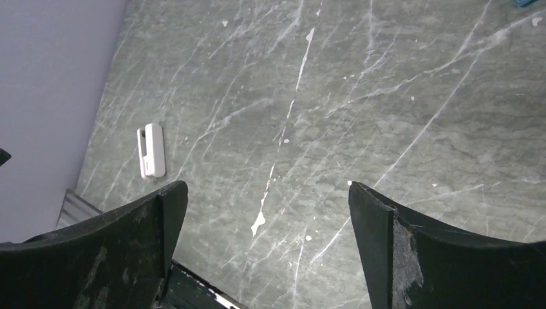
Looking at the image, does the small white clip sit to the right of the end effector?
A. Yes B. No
B.
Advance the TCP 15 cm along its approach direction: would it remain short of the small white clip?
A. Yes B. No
A.
